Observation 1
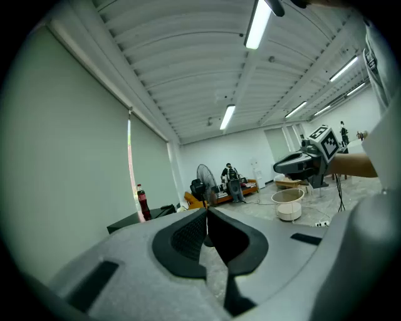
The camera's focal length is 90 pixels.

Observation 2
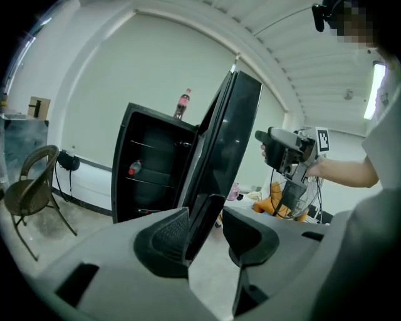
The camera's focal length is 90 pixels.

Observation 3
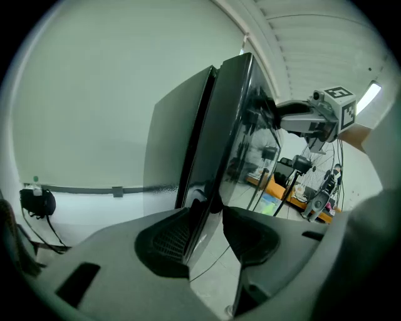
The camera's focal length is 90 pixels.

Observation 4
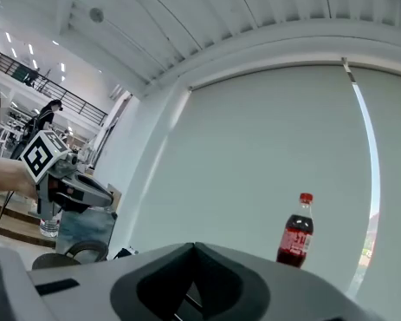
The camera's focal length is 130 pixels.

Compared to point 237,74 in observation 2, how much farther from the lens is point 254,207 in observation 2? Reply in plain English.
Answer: 1.44 m farther.
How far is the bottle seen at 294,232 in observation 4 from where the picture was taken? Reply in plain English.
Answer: 0.20 m from the camera.
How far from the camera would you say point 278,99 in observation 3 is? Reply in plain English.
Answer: Maybe 1.76 m.
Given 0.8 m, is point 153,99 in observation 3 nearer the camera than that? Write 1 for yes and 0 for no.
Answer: 1
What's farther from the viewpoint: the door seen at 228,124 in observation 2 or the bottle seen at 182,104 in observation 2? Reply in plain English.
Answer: I'd go with the bottle.
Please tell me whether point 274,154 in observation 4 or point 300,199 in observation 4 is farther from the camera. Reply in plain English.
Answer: Point 274,154 in observation 4 is further away.
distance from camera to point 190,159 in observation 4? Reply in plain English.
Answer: Maybe 1.17 m.
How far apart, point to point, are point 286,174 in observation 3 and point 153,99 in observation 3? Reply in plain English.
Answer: ~2.77 m
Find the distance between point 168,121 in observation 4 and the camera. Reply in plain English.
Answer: It's roughly 1.53 m from the lens.
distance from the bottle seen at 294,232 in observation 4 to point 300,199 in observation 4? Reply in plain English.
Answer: It's about 0.08 m.
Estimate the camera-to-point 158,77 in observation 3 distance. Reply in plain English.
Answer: Point 158,77 in observation 3 sits about 0.46 m away.
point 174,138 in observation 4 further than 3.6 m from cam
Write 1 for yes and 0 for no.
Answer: 0
